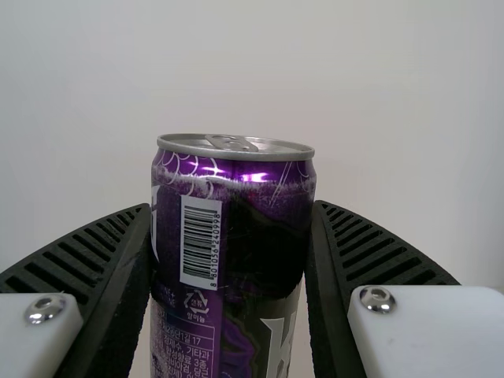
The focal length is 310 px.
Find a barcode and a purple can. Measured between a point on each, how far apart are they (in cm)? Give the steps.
Barcode: at (201, 242), depth ≈ 8.9 cm
Purple can: at (252, 190), depth ≈ 8.6 cm
Offset across the image ≈ 2.1 cm
Depth offset = 8.9 - 8.6 = 0.3 cm
Total distance = sqrt(offset across the image^2 + depth offset^2) = sqrt(2.1^2 + 0.3^2) = 2.1 cm
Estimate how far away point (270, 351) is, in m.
0.103
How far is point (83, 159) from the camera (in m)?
0.227
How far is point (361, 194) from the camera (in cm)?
26.0
